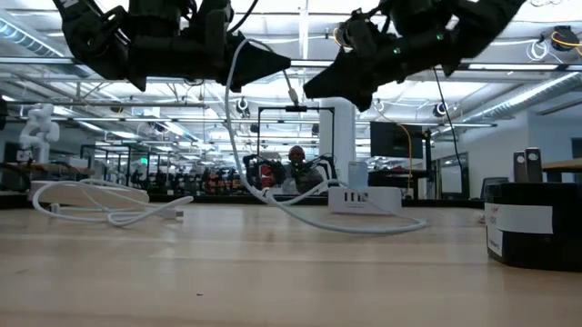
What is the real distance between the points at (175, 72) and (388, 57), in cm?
29.1
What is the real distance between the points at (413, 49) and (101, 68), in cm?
41.8
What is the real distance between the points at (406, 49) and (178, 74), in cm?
31.3
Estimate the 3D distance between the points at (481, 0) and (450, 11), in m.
0.038
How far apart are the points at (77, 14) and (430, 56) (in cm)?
46.8
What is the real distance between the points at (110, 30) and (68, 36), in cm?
5.4
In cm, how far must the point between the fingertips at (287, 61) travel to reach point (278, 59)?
1.5
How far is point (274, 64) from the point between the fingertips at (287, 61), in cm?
2.3
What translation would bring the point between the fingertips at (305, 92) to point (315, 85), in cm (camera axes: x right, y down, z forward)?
1.3, -0.4, -2.2
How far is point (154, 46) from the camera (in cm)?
38.3
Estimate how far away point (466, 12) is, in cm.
38.6
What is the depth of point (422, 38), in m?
0.402
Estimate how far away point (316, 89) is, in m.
0.427
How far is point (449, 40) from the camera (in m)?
0.398
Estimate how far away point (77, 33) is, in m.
0.367
